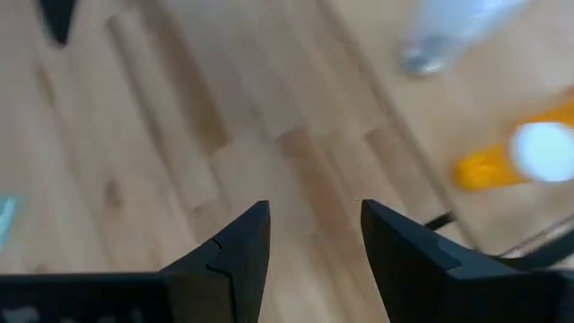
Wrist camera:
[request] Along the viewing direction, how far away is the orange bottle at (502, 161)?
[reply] 14.1 centimeters
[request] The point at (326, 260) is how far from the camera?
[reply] 31.2 centimeters
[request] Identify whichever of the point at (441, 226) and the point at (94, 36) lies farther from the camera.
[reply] The point at (94, 36)
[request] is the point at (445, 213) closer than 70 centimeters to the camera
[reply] Yes
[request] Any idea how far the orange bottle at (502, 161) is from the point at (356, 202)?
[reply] 19.0 centimeters
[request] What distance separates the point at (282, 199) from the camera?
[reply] 32.5 centimeters
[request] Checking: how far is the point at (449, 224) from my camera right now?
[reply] 31.5 centimeters
